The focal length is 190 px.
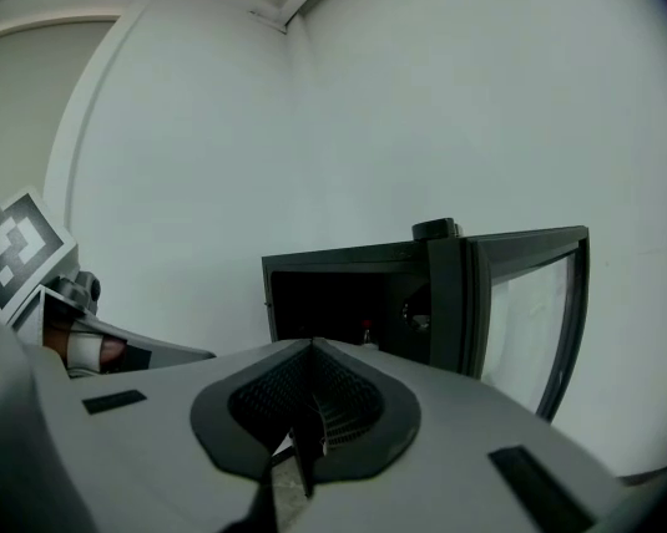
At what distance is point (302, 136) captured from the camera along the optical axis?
807 millimetres

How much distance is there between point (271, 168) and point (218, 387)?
0.842m

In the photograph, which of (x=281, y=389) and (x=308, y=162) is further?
(x=308, y=162)

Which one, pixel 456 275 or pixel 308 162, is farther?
pixel 308 162

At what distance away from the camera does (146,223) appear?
1.335 feet

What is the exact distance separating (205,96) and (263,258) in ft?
2.514

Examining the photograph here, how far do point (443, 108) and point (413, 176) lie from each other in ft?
0.776

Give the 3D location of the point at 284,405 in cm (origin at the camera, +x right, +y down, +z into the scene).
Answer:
(-2.2, 6.8, 7.9)

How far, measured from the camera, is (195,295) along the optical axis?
0.525 metres

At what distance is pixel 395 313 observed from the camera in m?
0.529

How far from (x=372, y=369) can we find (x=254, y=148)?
2.837 ft

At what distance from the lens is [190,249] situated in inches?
20.13

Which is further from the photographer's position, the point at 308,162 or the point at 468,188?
the point at 308,162

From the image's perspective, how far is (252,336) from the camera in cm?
66.5

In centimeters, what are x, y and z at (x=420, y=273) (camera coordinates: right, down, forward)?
(8.8, 0.8, 18.5)

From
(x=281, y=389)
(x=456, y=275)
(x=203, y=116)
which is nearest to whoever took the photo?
(x=281, y=389)

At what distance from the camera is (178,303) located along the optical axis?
1.597 ft

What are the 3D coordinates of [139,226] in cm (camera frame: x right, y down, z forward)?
(-58.7, -11.0, 39.1)

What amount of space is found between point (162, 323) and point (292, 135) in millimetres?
973

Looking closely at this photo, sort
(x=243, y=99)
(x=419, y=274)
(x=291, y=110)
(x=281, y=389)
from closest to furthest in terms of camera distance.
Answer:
(x=281, y=389) → (x=419, y=274) → (x=243, y=99) → (x=291, y=110)

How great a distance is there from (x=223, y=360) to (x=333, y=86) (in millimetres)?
1046

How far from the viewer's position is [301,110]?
2.578 ft

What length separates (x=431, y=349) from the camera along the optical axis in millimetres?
155
